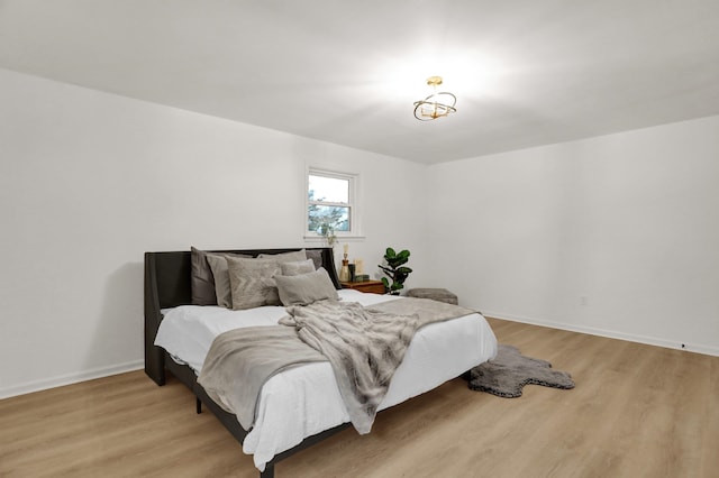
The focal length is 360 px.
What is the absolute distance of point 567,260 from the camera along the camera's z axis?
15.5ft

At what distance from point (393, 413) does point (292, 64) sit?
2.56 m

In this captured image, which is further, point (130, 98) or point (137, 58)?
point (130, 98)

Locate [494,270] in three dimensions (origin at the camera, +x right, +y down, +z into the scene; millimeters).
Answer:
(2014, 476, 5406)

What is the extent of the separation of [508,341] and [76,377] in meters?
4.17

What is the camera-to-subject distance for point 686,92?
310 centimetres

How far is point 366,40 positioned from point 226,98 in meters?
1.57

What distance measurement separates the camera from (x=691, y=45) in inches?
91.4

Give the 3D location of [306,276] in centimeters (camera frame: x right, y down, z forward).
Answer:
(-48, 34, 324)

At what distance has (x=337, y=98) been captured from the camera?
3.24m

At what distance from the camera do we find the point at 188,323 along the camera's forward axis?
261 centimetres

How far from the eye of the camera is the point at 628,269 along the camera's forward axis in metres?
4.25

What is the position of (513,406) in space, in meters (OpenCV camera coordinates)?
(1.09, 1.19, 2.57)

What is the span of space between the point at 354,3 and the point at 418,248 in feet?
14.7

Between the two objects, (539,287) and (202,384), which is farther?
(539,287)

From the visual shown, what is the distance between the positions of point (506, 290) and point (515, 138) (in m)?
2.13

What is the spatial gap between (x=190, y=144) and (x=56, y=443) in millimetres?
2588

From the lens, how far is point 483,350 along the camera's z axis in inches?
112

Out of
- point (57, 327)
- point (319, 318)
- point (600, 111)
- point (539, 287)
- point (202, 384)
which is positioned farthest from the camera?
point (539, 287)

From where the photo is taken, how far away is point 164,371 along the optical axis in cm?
293

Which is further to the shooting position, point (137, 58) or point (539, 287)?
point (539, 287)

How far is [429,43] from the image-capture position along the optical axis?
2303 mm

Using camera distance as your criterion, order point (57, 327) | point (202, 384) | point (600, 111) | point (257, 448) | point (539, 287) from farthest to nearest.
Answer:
point (539, 287) > point (600, 111) > point (57, 327) > point (202, 384) > point (257, 448)
